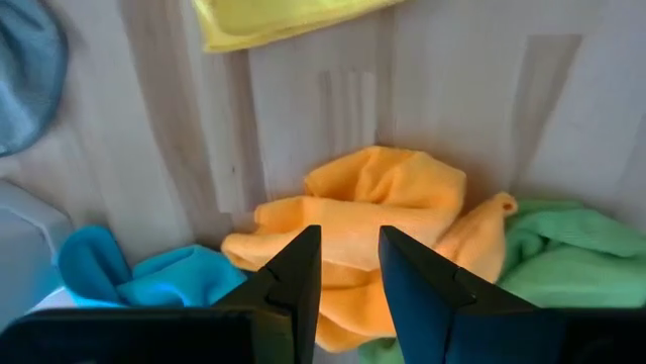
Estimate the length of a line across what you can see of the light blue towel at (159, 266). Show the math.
Real size ≈ 15.0 cm
Edge pixels: (59, 266), (234, 266)
Apparent size = 234 − 59 = 175 px
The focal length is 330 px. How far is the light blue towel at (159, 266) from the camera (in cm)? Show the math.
Distance from the camera = focal length × real size ÷ apparent size = 330 × 15.0 ÷ 175 = 28.3 cm
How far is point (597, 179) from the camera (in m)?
0.235
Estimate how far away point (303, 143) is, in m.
0.248
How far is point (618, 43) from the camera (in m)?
0.197
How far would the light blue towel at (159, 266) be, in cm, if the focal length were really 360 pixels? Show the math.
Distance from the camera = focal length × real size ÷ apparent size = 360 × 15.0 ÷ 175 = 30.9 cm
